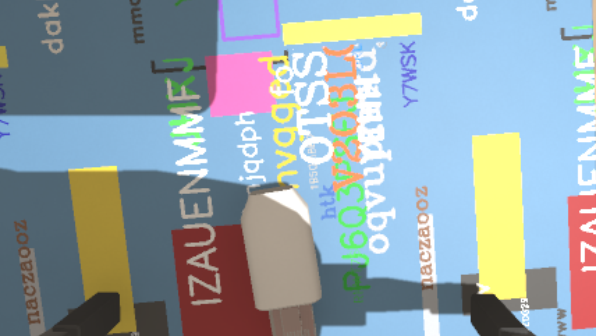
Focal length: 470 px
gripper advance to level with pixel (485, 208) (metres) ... 0.006
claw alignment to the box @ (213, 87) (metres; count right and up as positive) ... -0.022, 0.062
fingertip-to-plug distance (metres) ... 0.016
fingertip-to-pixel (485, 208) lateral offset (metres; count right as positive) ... 0.055
